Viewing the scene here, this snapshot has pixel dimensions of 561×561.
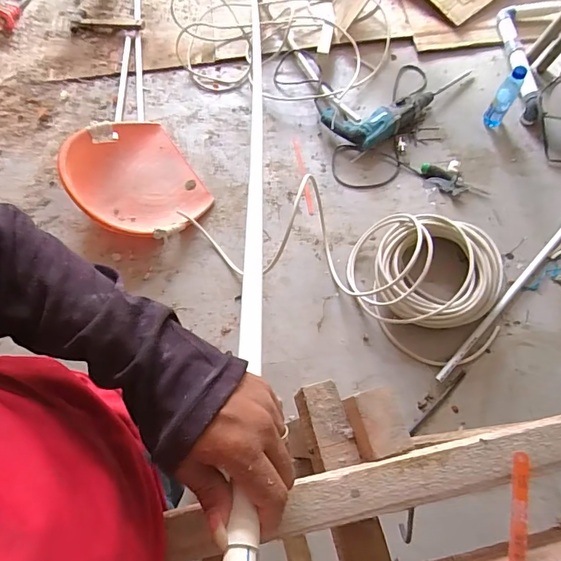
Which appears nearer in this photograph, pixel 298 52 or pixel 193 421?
pixel 193 421

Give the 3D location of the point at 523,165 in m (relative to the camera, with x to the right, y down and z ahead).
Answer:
(0.831, -0.392, 1.502)

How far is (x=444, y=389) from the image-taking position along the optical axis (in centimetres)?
121.4

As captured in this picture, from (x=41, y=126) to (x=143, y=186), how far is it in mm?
509

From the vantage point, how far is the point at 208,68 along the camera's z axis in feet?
5.484

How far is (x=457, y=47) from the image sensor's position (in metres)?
1.711

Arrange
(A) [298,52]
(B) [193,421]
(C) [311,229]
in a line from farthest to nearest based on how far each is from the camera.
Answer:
(A) [298,52] > (C) [311,229] > (B) [193,421]

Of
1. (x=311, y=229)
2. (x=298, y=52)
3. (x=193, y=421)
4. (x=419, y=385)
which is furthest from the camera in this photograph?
(x=298, y=52)

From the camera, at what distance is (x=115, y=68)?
5.581 feet

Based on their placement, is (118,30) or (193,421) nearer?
(193,421)

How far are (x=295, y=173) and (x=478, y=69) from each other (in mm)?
842

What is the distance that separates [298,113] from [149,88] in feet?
1.883

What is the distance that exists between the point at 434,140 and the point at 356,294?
0.705 m

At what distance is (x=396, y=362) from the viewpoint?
1.252 m

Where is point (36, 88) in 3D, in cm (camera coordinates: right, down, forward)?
(-94.5, -74.4, 169.9)

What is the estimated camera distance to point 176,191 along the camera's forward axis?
146.1cm

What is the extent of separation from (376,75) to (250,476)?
5.611ft

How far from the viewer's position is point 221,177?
4.870ft

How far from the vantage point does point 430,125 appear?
1564mm

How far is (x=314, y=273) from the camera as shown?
135.5 cm

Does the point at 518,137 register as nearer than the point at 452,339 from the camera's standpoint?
No

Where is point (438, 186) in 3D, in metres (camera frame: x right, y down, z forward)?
(0.519, -0.309, 1.444)

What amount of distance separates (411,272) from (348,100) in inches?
28.77
